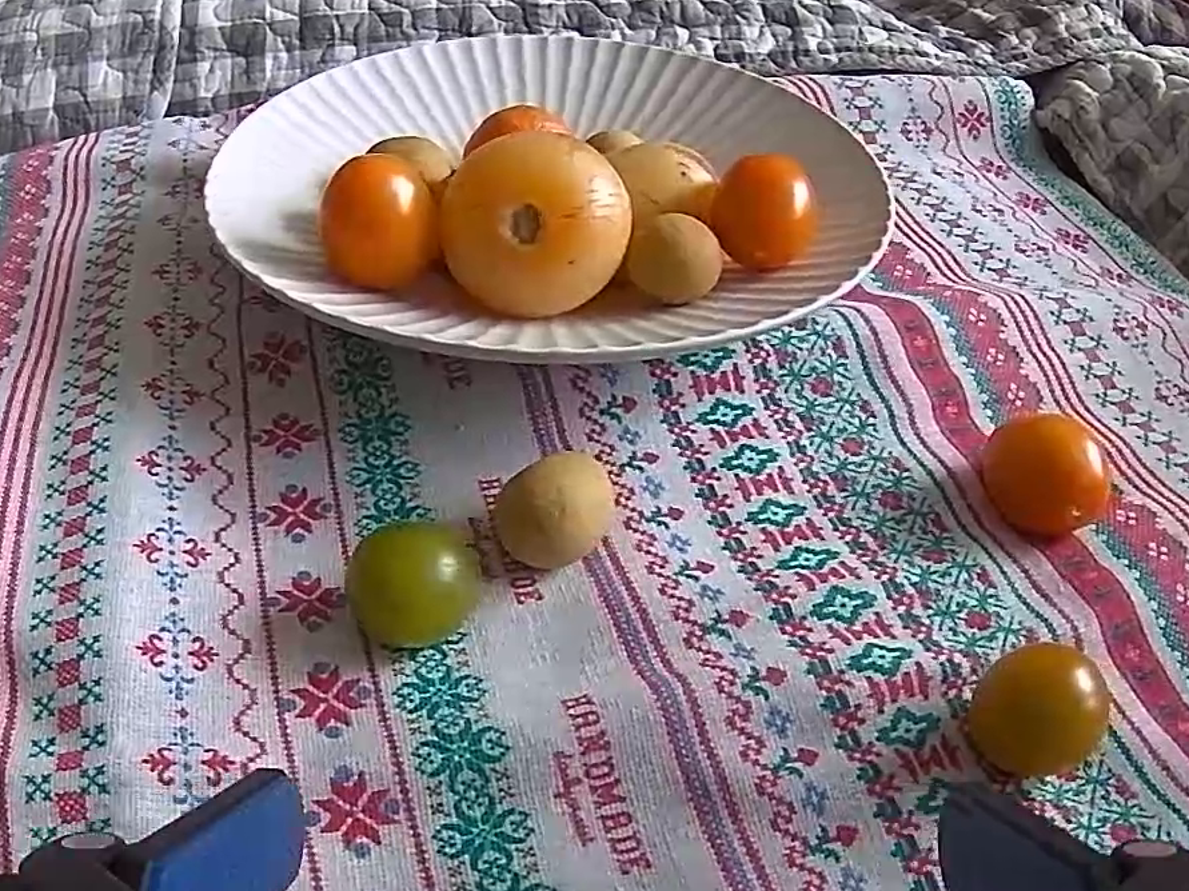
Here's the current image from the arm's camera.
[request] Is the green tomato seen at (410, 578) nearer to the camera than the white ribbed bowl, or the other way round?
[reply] The green tomato
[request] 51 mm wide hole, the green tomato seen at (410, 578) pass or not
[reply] Yes
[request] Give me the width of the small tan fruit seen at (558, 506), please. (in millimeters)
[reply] 28 mm
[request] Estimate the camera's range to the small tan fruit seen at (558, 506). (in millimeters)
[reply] 218 mm
